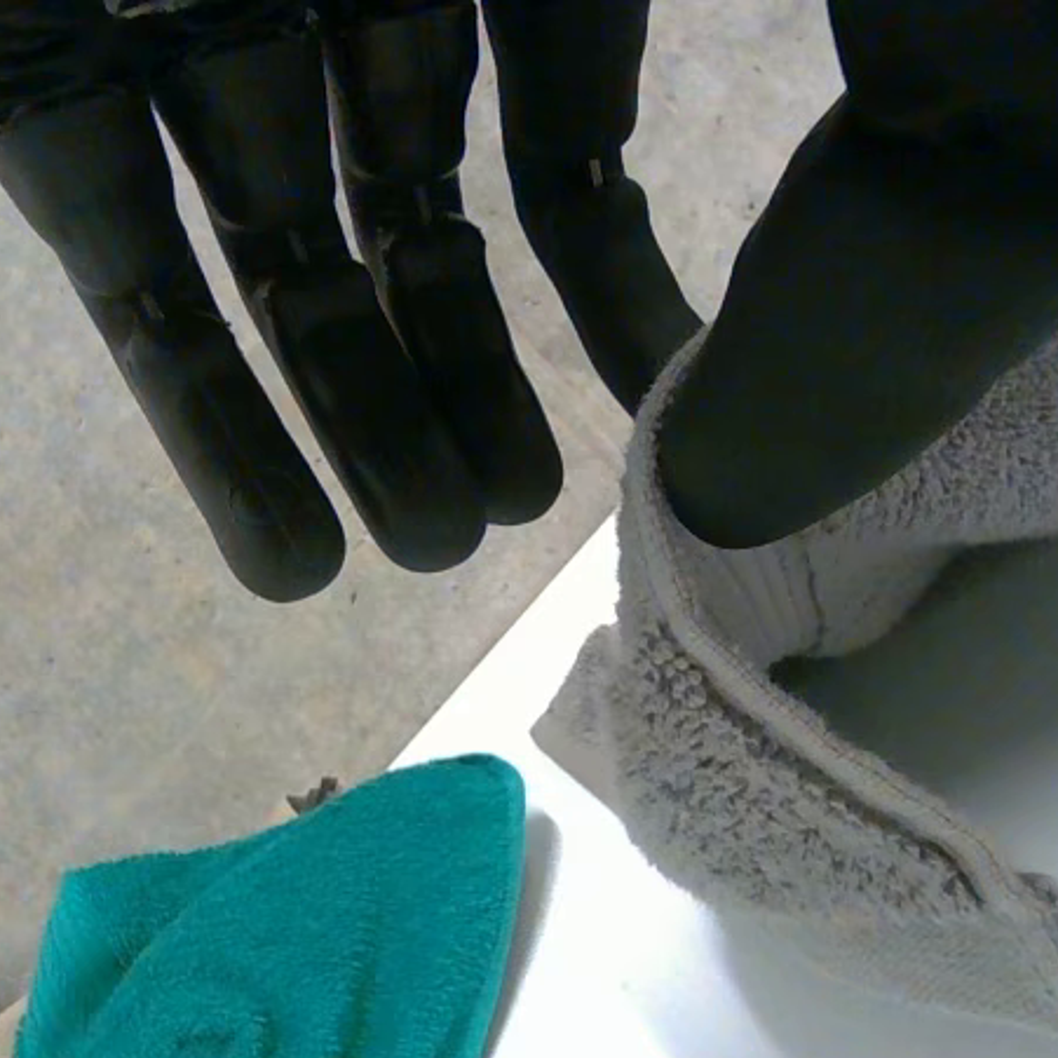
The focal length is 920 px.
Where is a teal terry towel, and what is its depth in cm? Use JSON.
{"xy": [294, 974], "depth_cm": 29.9}
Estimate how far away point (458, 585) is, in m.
0.663
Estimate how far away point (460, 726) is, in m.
0.593
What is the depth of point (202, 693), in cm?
62.0
